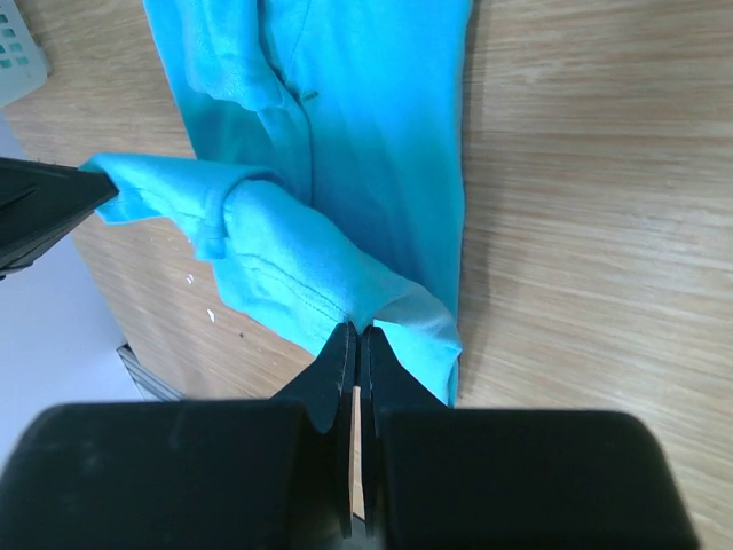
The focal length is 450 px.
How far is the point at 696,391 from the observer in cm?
17.9

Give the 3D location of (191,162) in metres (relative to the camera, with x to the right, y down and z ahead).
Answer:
(-0.089, -0.057, 0.226)

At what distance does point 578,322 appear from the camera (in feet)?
0.646

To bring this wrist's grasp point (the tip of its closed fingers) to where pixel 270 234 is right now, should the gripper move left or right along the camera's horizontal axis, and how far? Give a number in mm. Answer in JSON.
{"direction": "left", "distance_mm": 38}

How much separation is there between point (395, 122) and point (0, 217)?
210 millimetres

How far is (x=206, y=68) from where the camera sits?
216 millimetres

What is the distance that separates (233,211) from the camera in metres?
0.202

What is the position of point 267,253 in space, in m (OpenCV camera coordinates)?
(-0.043, -0.009, 0.192)

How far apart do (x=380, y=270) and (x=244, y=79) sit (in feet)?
0.372

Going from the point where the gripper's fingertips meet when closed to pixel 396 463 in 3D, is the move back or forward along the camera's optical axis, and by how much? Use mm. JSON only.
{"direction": "back", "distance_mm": 116}

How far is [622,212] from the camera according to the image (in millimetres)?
162

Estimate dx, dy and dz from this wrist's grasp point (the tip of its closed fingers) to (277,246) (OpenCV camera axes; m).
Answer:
(-0.035, -0.029, 0.036)

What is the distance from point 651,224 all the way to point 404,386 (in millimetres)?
124

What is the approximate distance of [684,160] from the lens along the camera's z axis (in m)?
0.143

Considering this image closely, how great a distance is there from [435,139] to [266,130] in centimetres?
9.9

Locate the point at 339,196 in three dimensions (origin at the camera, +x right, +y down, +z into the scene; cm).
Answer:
(-1.5, -4.1, 23.8)

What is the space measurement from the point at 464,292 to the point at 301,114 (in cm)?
12.2

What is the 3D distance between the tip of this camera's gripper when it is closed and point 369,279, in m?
0.022

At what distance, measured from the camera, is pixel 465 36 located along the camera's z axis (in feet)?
0.532

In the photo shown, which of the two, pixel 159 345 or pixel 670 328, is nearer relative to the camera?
pixel 670 328

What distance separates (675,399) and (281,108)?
22.2 cm

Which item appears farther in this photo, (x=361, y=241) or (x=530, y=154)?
(x=361, y=241)

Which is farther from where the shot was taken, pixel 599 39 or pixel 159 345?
pixel 159 345

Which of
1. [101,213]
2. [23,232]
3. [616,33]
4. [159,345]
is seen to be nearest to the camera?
[616,33]

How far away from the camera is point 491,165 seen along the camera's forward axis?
185 mm

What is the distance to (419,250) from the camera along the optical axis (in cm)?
22.2

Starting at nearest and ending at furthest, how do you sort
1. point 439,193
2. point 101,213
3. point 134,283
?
point 439,193 < point 101,213 < point 134,283
